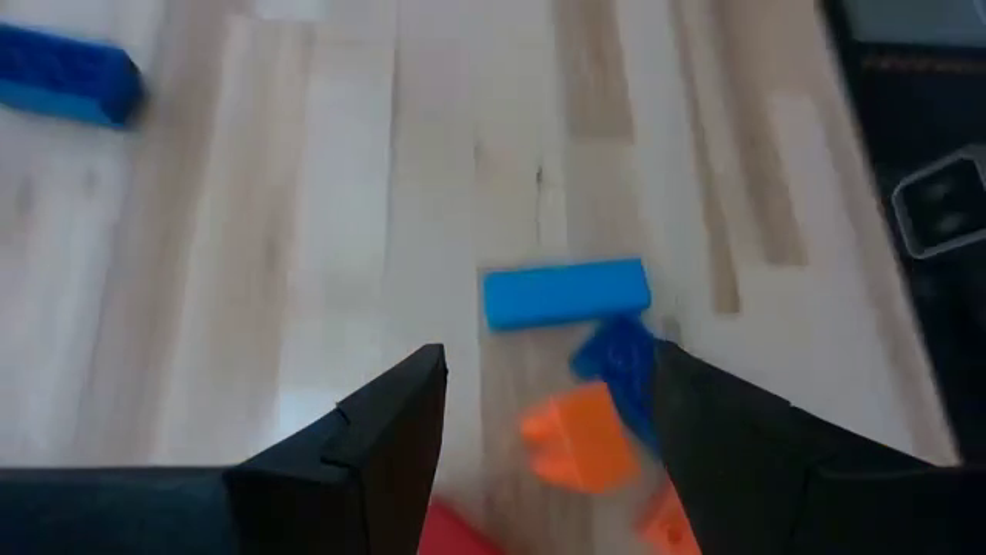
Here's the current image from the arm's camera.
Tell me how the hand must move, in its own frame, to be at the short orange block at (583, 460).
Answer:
Right 1.7 centimeters, down 5.1 centimeters, forward 3.2 centimeters
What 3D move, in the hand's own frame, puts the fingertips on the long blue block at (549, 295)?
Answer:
Right 1.3 centimeters, down 2.7 centimeters, forward 11.3 centimeters
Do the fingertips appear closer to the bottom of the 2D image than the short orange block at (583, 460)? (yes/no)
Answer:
No
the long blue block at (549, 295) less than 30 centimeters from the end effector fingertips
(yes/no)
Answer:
Yes
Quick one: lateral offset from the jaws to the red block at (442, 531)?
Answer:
Left 3.0 centimeters
